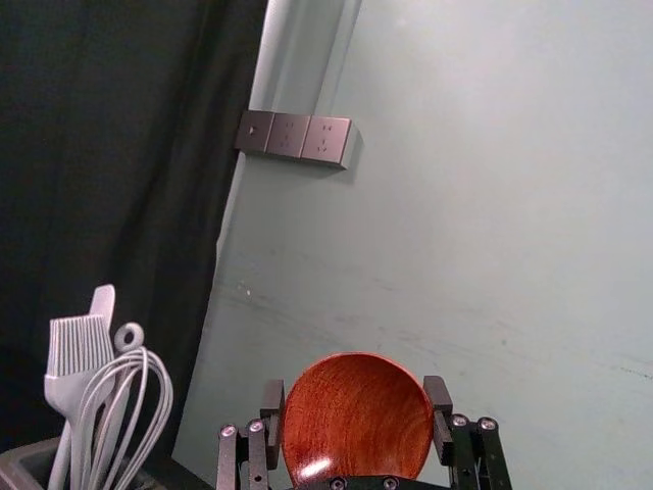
Of the surface at (x=271, y=84) and the surface at (x=106, y=120), the more distant from the viewpoint is the surface at (x=271, y=84).
Taking the surface at (x=455, y=335) as the reference, the surface at (x=270, y=344) is farther away by 15.5cm.
The depth at the surface at (x=332, y=195) is 78.7cm.
The photo places the surface at (x=98, y=242) at a depth of 75.5cm.
Along the camera's viewing axis, the surface at (x=273, y=292) is 82.4cm out.
